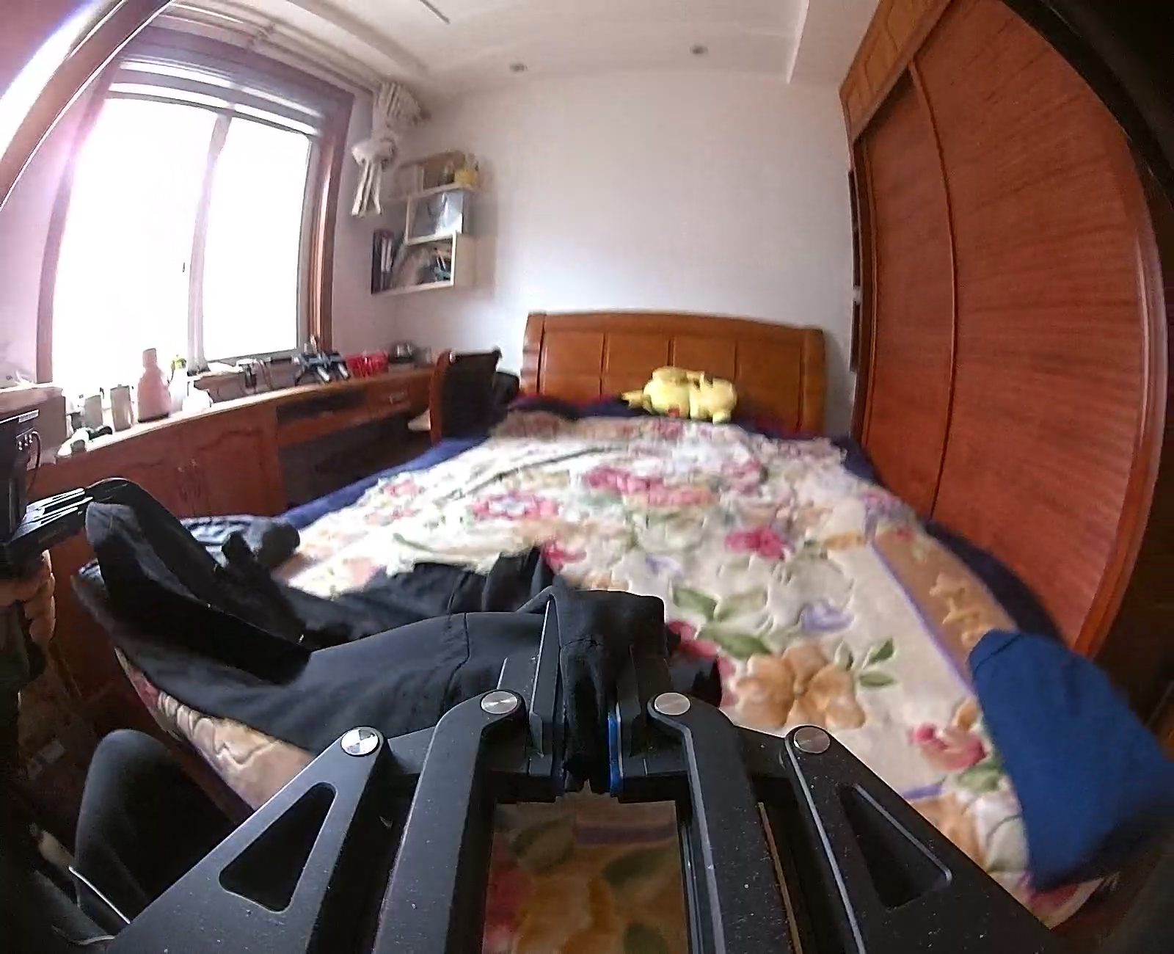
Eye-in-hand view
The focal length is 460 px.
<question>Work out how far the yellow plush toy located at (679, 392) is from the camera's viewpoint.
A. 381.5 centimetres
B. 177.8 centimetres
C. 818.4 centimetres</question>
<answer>B. 177.8 centimetres</answer>
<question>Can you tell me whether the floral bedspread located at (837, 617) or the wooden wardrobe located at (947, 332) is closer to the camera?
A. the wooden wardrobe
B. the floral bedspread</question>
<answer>B. the floral bedspread</answer>
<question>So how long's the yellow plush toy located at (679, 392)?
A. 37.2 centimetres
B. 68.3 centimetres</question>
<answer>A. 37.2 centimetres</answer>
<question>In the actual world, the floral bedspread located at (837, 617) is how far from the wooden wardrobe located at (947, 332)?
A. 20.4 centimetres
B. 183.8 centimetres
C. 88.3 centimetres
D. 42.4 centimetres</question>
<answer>C. 88.3 centimetres</answer>
